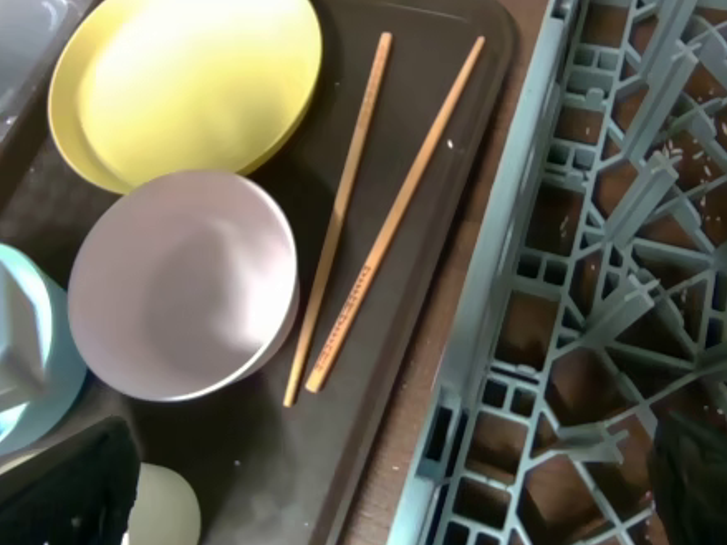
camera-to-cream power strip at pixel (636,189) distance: No cream power strip visible.
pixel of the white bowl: (181,285)
